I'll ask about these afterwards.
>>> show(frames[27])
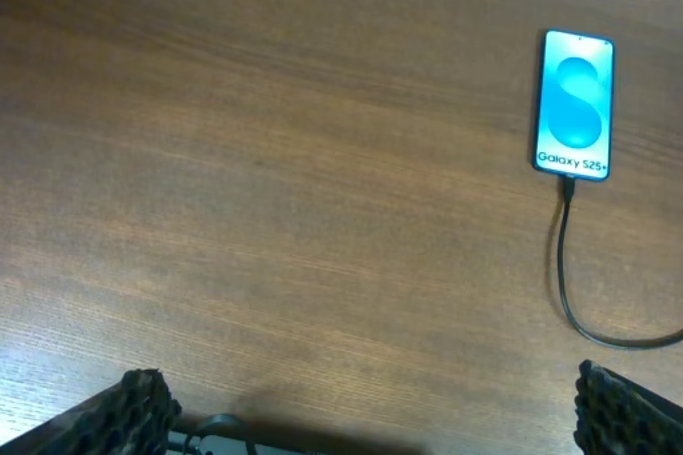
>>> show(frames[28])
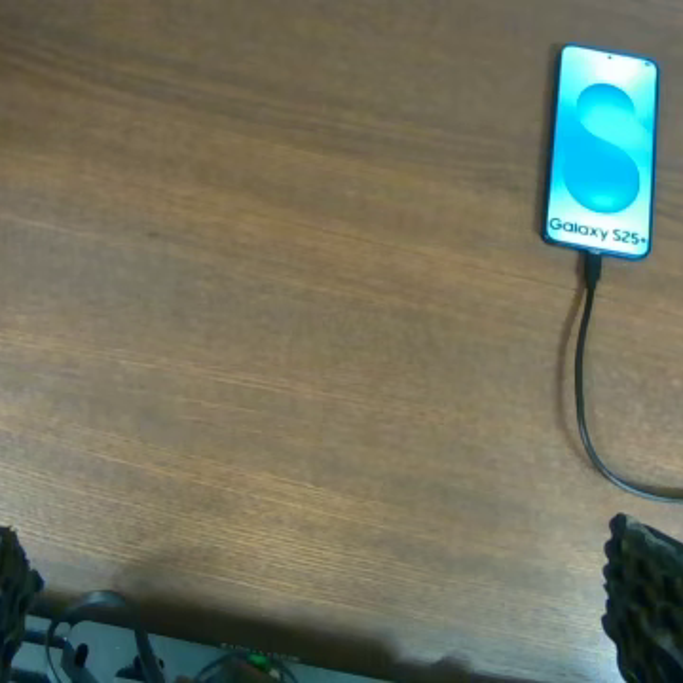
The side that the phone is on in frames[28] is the right.
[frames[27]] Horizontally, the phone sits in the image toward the right.
